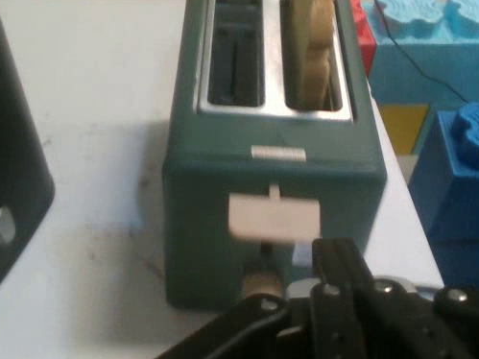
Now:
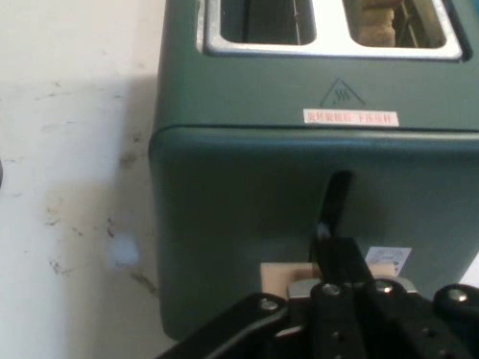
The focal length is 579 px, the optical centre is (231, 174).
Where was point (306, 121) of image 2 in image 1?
[253, 154]
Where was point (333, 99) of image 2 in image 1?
[270, 141]
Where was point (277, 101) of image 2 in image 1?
[237, 141]
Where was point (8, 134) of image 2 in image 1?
[58, 162]
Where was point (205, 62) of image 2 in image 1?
[197, 118]
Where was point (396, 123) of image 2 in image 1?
[304, 156]
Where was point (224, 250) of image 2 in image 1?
[206, 234]
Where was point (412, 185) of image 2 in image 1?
[316, 193]
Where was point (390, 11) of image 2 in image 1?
[314, 88]
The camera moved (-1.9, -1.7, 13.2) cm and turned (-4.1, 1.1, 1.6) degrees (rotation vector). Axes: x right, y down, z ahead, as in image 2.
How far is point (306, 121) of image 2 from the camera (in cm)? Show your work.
Match in image 1: (253, 154)
Lens distortion: small
Corrected for the turn = (253, 154) rotated by (4.1, -1.1, -1.6) degrees = (241, 112)
Disparity in x = 241 − 306 = -65 px
Pixels from centre = 241 − 231 = 10 px
Depth = (focal length × move right − pixels from centre × move ahead) ÷ disparity = (579 × (-1.9) − 10 × 13.2) ÷ (-65) = (-1100.1 − 132) ÷ (-65) = -1232.1 ÷ (-65) = 19.0 cm
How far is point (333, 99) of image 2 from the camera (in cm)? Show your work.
Match in image 1: (270, 141)
Lens distortion: small
Corrected for the turn = (270, 141) rotated by (4.1, -1.1, -1.6) degrees = (258, 98)
Disparity in x = 258 − 333 = -75 px
Pixels from centre = 258 − 231 = 27 px
Depth = (focal length × move right − pixels from centre × move ahead) ÷ disparity = (579 × (-1.9) − 27 × 13.2) ÷ (-75) = (-1100.1 − 356.4) ÷ (-75) = -1456.5 ÷ (-75) = 19.4 cm
